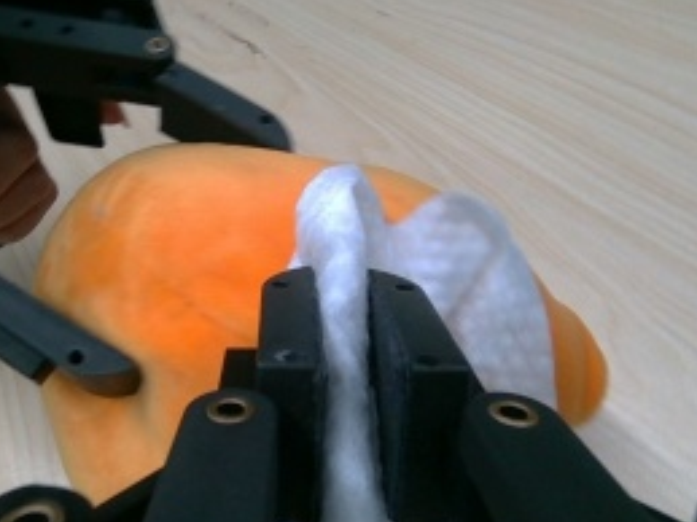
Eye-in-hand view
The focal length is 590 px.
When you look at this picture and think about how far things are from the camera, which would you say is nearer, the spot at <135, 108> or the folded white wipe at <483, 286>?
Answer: The folded white wipe at <483, 286>.
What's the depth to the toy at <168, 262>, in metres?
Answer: 0.119 metres.
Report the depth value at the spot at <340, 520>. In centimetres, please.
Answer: 7.8 centimetres.
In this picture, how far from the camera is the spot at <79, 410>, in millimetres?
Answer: 124 millimetres.
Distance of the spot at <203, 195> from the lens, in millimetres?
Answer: 128 millimetres.
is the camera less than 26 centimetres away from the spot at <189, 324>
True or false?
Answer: True.
